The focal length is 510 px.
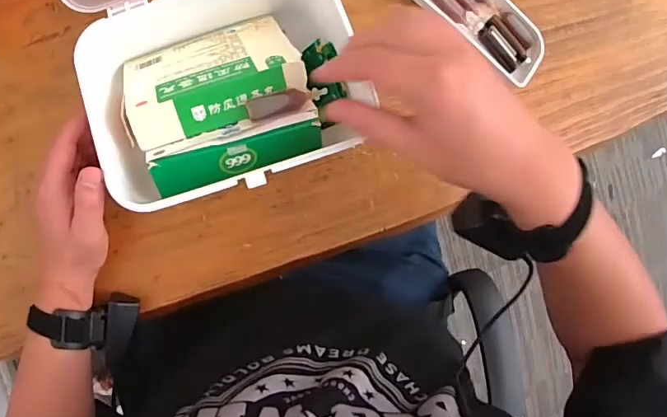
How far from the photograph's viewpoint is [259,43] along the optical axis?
0.408 meters

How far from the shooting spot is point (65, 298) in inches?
15.18

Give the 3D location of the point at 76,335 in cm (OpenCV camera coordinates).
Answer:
(-21.7, 11.8, 39.2)

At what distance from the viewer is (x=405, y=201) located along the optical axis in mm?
499

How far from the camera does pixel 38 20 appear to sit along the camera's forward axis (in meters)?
0.432

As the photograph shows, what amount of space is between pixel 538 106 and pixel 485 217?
234 mm

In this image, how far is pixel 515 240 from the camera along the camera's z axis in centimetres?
35.0

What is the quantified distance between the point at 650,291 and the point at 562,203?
134 millimetres

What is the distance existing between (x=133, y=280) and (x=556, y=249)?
36.8 cm

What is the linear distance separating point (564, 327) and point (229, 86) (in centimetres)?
34.6

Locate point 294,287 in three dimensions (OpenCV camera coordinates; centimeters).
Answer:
(-4.5, 9.3, 59.3)

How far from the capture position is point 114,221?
17.88 inches

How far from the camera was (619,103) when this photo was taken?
1.795ft

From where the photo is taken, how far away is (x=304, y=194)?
19.02 inches

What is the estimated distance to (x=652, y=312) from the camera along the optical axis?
34.5cm

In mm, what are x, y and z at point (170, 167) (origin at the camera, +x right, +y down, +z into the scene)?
(-126, -31, 378)
